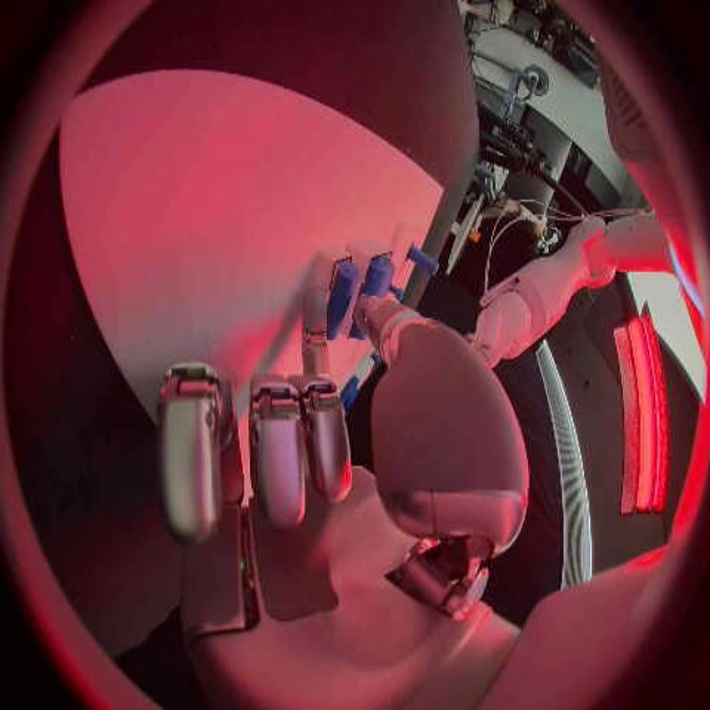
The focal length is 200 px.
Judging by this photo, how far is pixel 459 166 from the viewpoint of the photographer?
28.7 cm

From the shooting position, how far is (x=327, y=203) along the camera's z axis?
0.10 metres

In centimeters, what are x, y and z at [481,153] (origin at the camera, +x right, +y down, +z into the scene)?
(39.2, -48.3, 40.7)

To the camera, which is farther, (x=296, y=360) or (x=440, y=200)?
(x=440, y=200)

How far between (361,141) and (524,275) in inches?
15.53

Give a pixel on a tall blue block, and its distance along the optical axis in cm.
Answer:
(342,295), 12.5 cm

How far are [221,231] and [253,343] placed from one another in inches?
2.24

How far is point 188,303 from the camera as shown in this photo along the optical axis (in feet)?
0.20

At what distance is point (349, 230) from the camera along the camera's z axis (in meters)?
0.13

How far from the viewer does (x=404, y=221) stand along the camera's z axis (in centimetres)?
19.7

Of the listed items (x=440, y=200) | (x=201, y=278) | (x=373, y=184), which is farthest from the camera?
(x=440, y=200)

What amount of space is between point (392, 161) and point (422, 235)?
0.18m

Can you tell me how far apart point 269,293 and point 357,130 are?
88 mm

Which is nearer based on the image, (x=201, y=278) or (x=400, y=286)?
(x=201, y=278)

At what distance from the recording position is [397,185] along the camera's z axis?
148 millimetres

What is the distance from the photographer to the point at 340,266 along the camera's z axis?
0.12 m

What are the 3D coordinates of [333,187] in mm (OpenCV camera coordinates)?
(-10, -73, 95)

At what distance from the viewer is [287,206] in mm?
80
